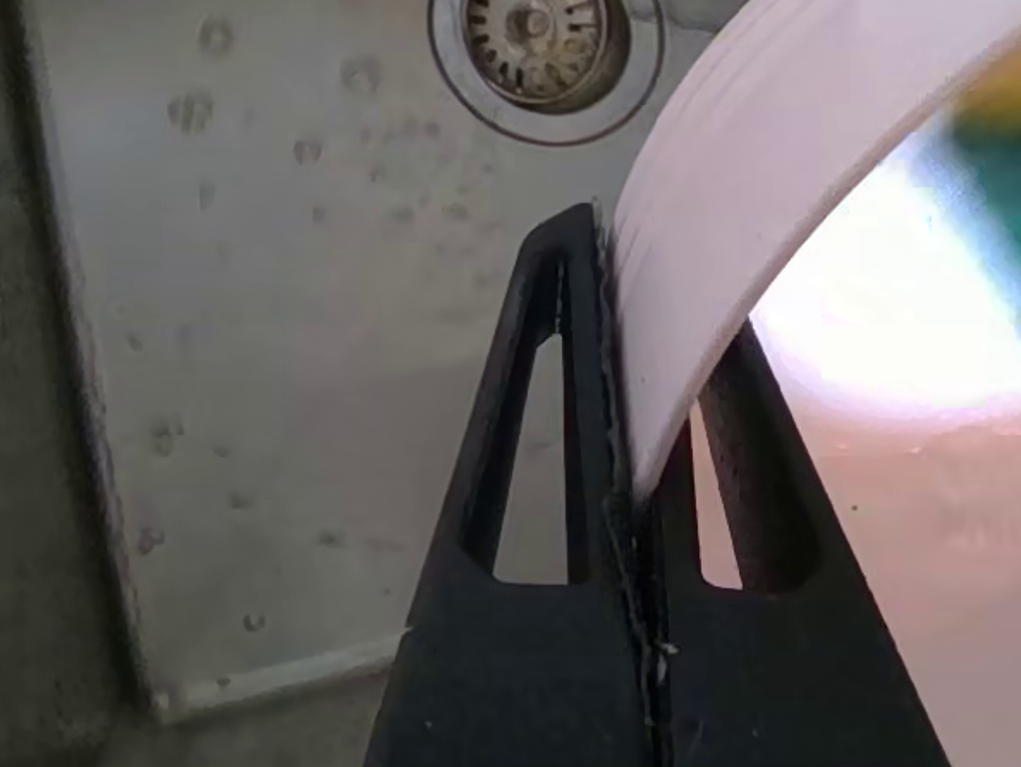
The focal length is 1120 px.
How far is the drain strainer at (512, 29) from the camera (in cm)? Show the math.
True size ≈ 11.3 cm
Edges: (432, 29), (659, 29)
Size in pixels = 659 − 432 = 227 px
Depth = focal length × true size ÷ size in pixels = 1120 × 11.3 ÷ 227 = 55.8 cm
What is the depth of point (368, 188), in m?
0.51
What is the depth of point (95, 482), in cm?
45.5
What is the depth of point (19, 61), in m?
0.48
